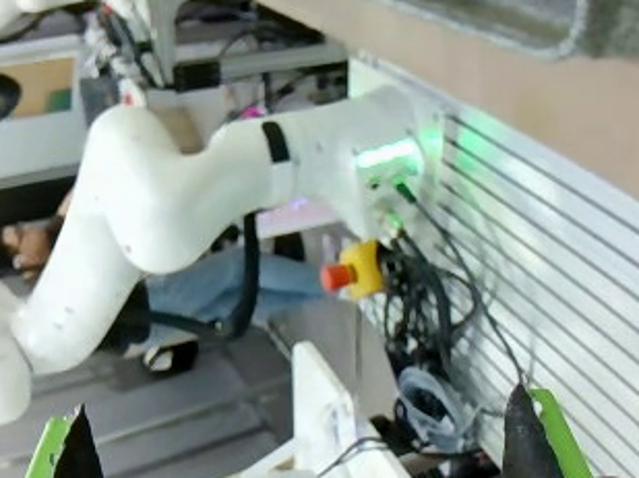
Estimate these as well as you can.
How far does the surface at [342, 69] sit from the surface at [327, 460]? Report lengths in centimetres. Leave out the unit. 181.4
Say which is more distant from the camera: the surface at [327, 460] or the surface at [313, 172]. surface at [327, 460]
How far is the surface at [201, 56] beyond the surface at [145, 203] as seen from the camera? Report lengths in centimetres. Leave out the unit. 165.0
